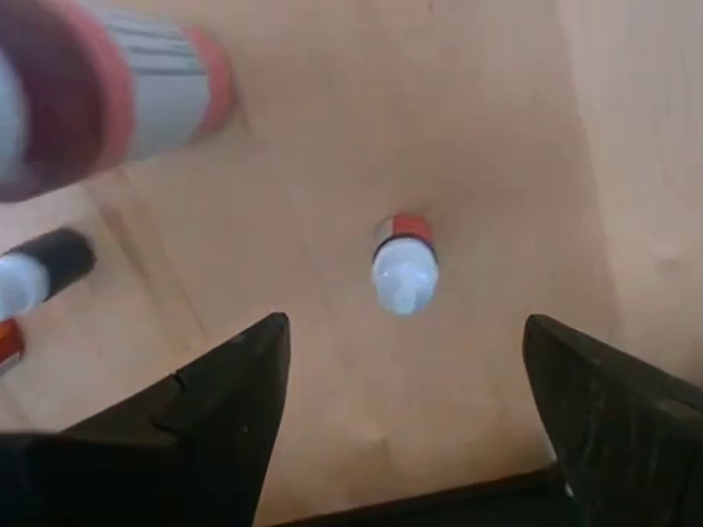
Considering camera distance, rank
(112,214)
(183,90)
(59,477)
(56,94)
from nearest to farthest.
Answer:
(59,477), (56,94), (183,90), (112,214)

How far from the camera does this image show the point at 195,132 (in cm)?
13.0

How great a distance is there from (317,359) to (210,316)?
44mm

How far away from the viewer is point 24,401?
0.205m

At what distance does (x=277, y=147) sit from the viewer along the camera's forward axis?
15.4 cm

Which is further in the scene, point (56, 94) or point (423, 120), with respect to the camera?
point (423, 120)

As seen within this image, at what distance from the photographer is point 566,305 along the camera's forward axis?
0.166 metres

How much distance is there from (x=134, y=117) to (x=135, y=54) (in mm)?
13

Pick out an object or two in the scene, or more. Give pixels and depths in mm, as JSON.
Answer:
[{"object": "big red bottle", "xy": [49, 101], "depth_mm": 73}, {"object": "small red bottle", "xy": [402, 267], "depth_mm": 121}, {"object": "small dark bottle", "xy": [10, 286], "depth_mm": 136}]

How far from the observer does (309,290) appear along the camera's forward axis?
0.172 meters

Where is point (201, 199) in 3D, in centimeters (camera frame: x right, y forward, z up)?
(-5.1, 16.3, 2.2)

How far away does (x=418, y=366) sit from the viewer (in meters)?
0.181

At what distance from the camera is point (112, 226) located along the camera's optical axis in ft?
0.557

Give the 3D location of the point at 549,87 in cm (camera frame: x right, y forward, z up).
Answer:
(6.0, 13.9, 5.3)

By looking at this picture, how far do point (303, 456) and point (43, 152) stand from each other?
16.4cm

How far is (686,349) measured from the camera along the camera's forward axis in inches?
6.59

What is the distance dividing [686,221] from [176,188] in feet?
0.559
